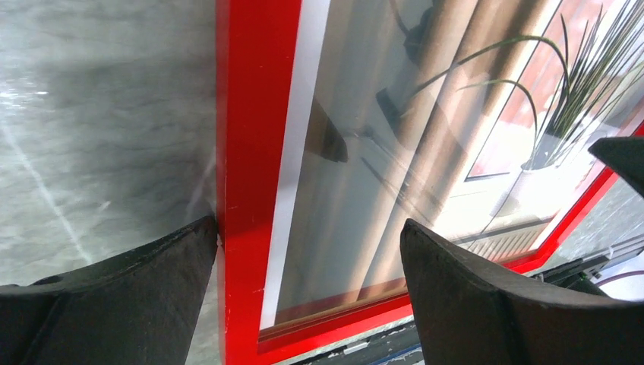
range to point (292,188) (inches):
6
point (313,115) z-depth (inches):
5
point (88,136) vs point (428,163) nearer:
point (88,136)
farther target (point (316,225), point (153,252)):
point (316,225)
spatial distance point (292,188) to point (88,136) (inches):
3
